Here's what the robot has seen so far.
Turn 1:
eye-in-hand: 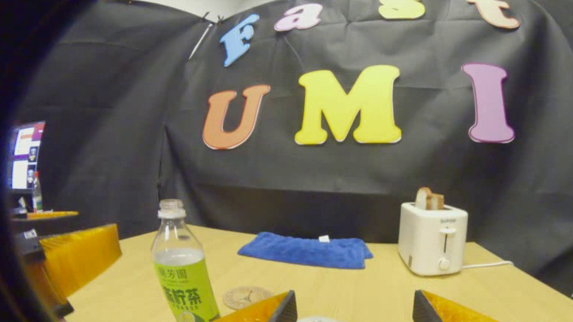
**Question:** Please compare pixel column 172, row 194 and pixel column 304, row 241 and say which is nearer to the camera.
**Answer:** Pixel column 304, row 241

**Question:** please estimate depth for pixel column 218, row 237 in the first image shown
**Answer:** 81.4 cm

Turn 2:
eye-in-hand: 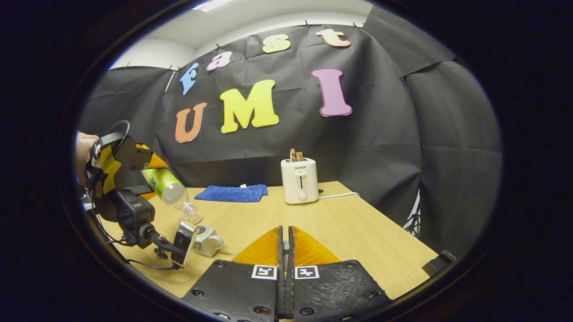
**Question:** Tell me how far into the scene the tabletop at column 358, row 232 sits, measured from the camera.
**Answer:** 28.3 cm

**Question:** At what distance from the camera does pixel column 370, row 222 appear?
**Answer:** 31.3 cm

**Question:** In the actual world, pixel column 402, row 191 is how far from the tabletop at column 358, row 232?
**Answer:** 55.2 cm

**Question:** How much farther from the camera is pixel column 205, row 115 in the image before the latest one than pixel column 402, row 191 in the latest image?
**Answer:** 56.3 cm

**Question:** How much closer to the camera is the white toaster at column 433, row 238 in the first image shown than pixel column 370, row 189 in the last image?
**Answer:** 27.1 cm

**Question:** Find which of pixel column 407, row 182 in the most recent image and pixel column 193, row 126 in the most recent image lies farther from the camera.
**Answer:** Pixel column 193, row 126 in the most recent image

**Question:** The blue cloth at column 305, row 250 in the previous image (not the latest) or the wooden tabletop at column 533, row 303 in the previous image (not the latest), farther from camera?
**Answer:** The blue cloth

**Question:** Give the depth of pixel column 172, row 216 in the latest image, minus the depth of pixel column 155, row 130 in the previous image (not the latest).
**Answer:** -78.1 cm

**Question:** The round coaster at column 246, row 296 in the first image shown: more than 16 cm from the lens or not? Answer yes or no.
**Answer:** Yes

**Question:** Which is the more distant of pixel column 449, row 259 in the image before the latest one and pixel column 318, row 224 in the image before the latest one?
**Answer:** Pixel column 318, row 224 in the image before the latest one

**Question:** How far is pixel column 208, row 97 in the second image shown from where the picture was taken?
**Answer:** 80.4 cm

